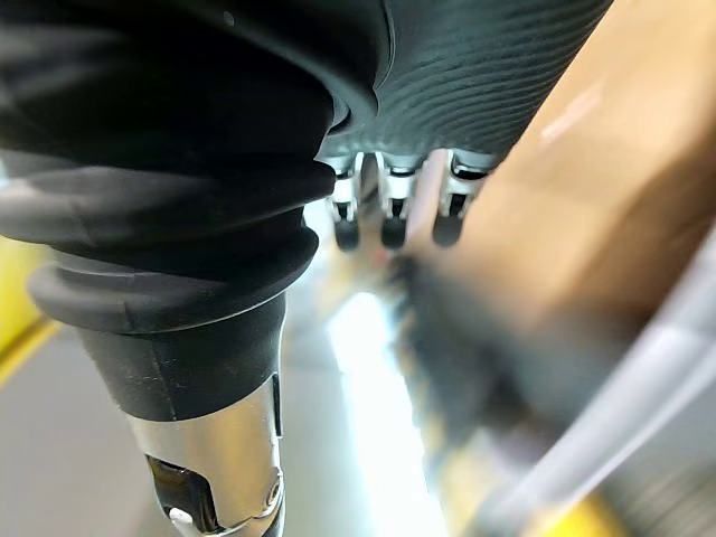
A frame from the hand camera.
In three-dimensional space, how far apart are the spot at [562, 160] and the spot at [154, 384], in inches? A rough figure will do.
Roughly 10 inches.
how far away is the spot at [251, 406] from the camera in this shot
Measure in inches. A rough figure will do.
The camera is 3 inches from the spot at [251, 406].
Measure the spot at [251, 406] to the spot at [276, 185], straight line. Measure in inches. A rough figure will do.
About 2 inches apart.
